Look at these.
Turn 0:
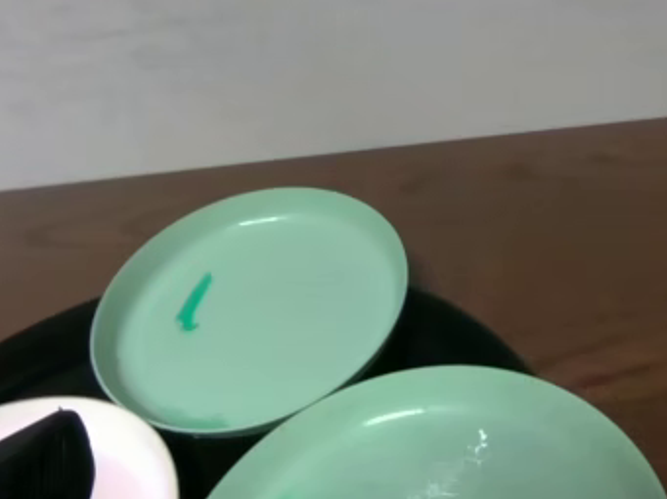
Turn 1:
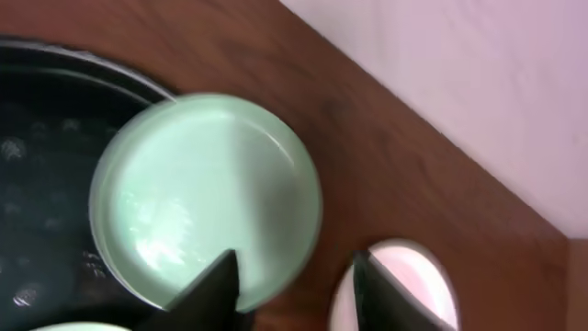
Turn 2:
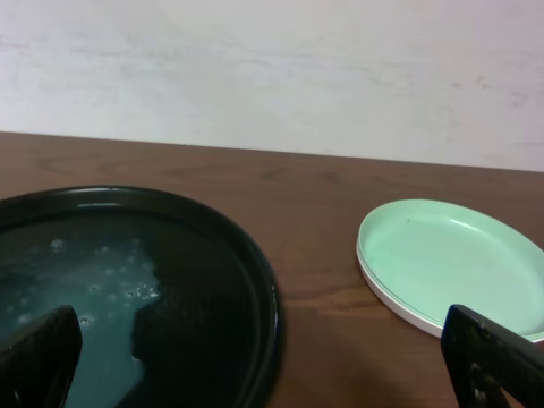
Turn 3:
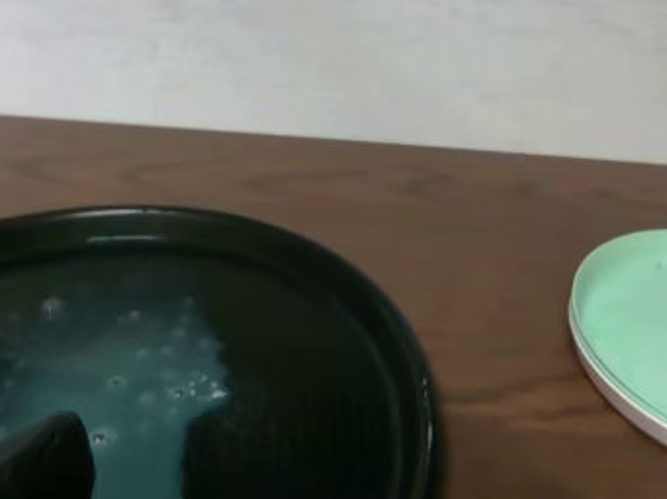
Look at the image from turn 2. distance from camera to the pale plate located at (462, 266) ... 37.5 centimeters.
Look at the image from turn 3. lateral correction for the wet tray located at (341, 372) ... Left.
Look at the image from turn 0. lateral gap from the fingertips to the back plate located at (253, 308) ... 8.7 centimeters to the left.
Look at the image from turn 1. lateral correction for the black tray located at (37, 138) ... Left.
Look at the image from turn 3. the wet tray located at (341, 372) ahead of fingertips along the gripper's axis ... 21.1 centimeters.
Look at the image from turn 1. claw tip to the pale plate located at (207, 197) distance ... 20.1 centimeters.
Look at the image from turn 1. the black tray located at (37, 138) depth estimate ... 24.0 centimeters.
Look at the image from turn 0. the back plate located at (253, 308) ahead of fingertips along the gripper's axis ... 26.1 centimeters.
